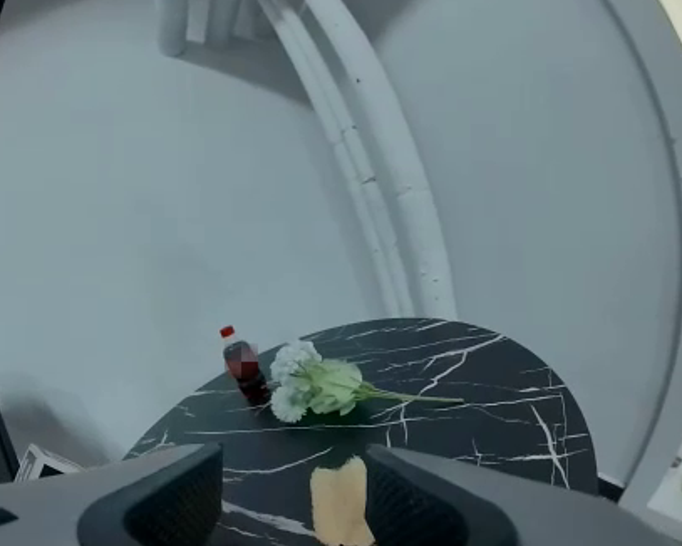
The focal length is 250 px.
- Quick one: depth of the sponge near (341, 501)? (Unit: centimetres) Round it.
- 18cm
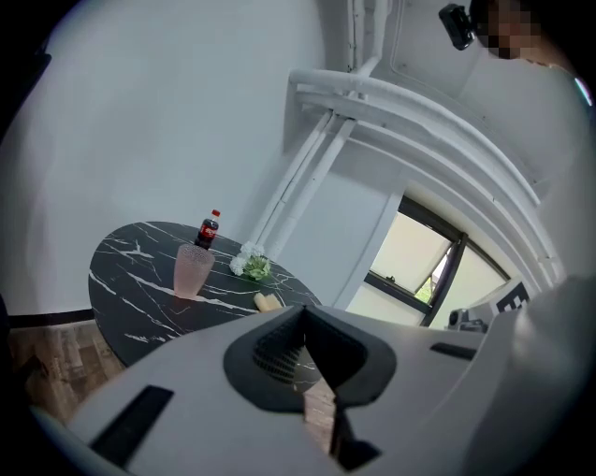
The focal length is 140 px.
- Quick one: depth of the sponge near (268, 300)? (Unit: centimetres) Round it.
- 38cm
